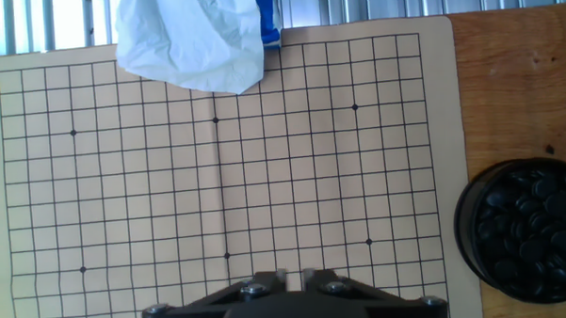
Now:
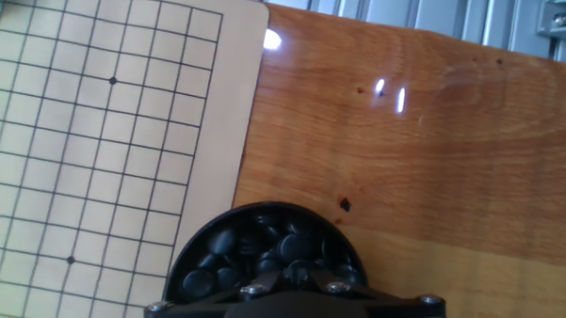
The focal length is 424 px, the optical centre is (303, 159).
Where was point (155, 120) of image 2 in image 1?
[395, 127]
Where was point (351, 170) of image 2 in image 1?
[547, 122]
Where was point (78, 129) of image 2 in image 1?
[342, 148]
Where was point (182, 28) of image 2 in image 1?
[393, 53]
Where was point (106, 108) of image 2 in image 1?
[357, 128]
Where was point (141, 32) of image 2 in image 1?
[364, 65]
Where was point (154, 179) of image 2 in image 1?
[408, 169]
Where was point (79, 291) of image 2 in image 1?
[384, 261]
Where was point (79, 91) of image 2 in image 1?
[334, 121]
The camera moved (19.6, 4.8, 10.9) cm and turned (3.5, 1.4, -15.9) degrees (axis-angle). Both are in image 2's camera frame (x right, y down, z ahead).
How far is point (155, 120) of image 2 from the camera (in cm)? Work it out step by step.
In image 1: (395, 127)
Lens distortion: small
With the camera's turn undone = (395, 127) rotated by (-3.5, -1.4, 15.9) degrees = (386, 178)
Shift in x = 386 - 155 = 231 px
Pixels from centre = 386 - 303 = 83 px
Depth = (focal length × move right - pixels from centre × move ahead) / shift = (424 × 19.6 - 83 × 10.9) / 231 = (8310.4 - 904.7) / 231 = 7405.7 / 231 = 32.1 cm
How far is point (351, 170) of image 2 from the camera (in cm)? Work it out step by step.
In image 1: (547, 122)
Lens distortion: small
With the camera's turn undone = (547, 122) rotated by (-3.5, -1.4, 15.9) degrees = (531, 214)
Shift in x = 531 - 351 = 180 px
Pixels from centre = 531 - 303 = 228 px
Depth = (focal length × move right - pixels from centre × move ahead) / shift = (424 × 19.6 - 228 × 10.9) / 180 = (8310.4 - 2485.2) / 180 = 5825.2 / 180 = 32.4 cm
